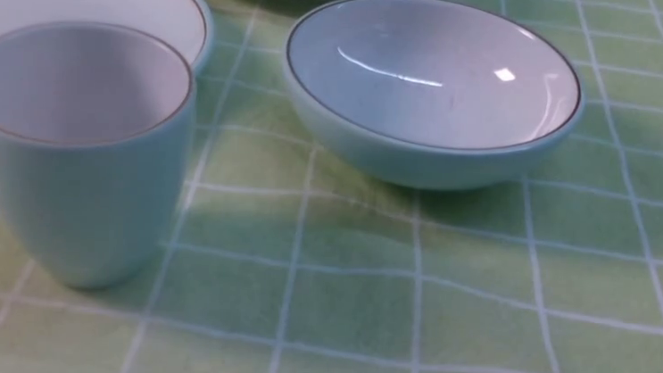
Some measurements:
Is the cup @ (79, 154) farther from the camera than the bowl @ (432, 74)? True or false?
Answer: false
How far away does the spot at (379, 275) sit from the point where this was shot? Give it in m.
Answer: 0.31 meters
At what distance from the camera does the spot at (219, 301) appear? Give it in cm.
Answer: 29 centimeters
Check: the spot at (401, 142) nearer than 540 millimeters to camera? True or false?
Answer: true
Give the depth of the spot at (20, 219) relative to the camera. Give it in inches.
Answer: 10 inches
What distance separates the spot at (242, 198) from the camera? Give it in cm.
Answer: 33 centimeters
